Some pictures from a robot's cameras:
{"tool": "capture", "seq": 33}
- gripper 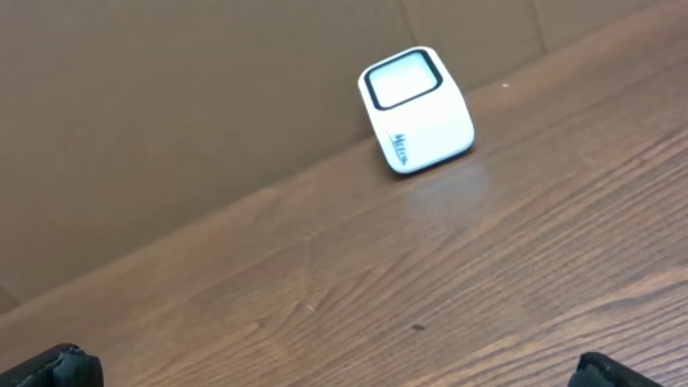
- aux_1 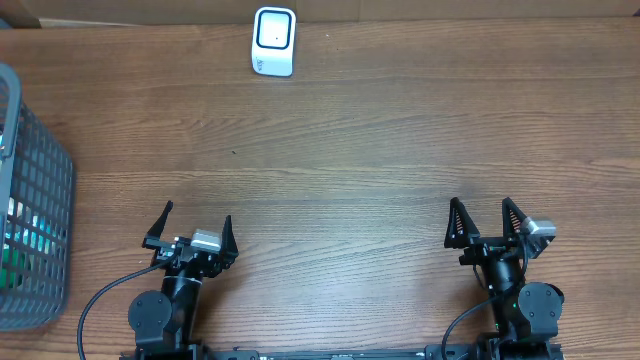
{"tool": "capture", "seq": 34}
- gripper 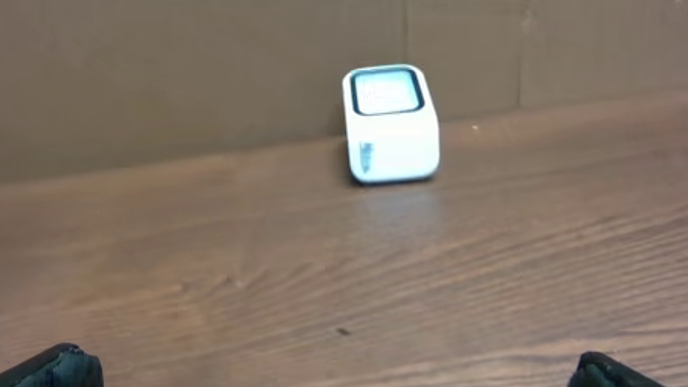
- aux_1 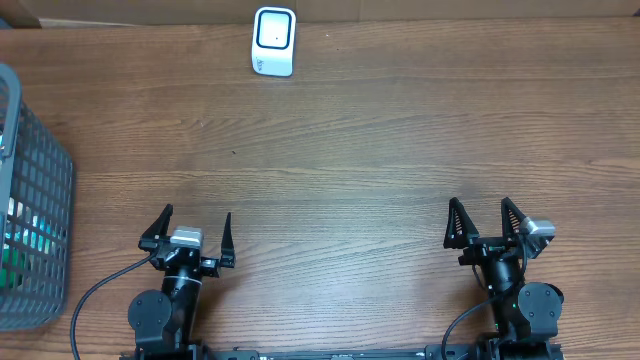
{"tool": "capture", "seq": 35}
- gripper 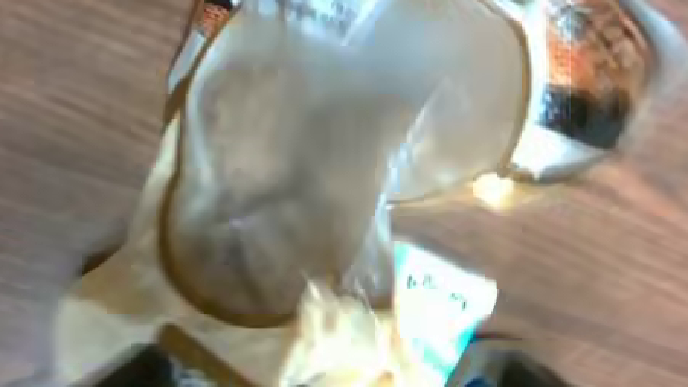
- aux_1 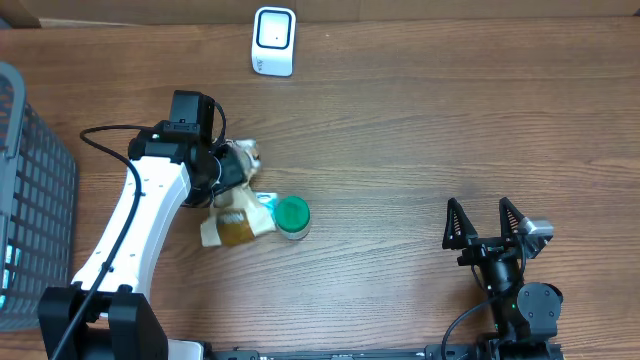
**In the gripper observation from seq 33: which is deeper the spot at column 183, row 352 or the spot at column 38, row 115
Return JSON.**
{"result": "spot at column 38, row 115"}

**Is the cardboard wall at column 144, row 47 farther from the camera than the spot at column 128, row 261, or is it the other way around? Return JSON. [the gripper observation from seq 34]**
{"result": "cardboard wall at column 144, row 47"}

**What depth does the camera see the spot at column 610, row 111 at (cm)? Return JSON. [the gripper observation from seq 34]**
{"result_cm": 62.0}

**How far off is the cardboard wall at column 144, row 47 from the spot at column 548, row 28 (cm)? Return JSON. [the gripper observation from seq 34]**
{"result_cm": 48.4}

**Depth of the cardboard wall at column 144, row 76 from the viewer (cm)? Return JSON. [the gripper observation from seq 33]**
{"result_cm": 58.1}

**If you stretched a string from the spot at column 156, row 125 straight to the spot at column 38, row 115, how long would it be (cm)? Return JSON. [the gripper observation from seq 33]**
{"result_cm": 13.9}

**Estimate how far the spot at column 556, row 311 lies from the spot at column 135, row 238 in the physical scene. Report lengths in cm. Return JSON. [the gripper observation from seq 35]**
{"result_cm": 18.9}

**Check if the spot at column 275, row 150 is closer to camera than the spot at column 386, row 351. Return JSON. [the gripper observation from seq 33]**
{"result": false}

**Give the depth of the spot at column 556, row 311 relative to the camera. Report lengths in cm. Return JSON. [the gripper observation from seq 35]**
{"result_cm": 23.4}

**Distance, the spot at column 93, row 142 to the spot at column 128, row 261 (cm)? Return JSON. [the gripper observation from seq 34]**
{"result_cm": 26.3}

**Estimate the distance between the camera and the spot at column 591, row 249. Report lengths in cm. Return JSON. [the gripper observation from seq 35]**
{"result_cm": 22.8}

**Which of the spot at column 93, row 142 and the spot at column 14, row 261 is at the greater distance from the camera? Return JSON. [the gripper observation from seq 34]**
{"result": "spot at column 93, row 142"}

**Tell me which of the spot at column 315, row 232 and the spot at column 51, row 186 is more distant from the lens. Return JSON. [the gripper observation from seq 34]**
{"result": "spot at column 51, row 186"}

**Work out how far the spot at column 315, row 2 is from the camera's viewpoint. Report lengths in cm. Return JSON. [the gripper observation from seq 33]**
{"result_cm": 56.6}

